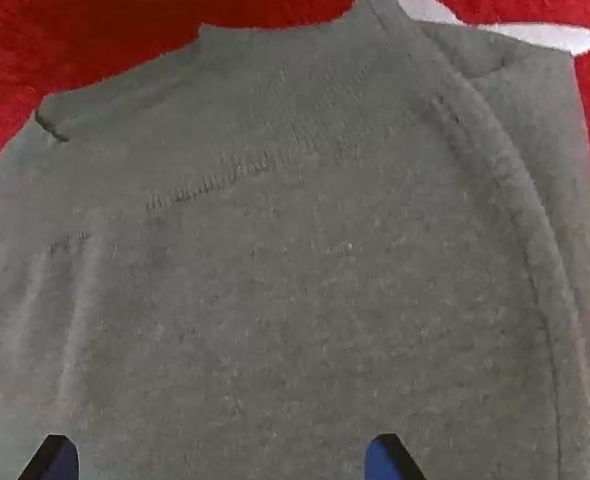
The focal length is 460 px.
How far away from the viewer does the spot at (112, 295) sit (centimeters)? The camera is 20.7 cm from the spot at (112, 295).
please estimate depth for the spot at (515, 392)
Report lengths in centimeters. 14.9 cm from the camera.
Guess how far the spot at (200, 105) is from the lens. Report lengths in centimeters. Its depth is about 23.0 cm.
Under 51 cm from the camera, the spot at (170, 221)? yes
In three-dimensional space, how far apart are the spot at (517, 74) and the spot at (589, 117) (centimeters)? roughly 3.7 cm
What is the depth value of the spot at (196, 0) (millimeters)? Looks like 223 mm.
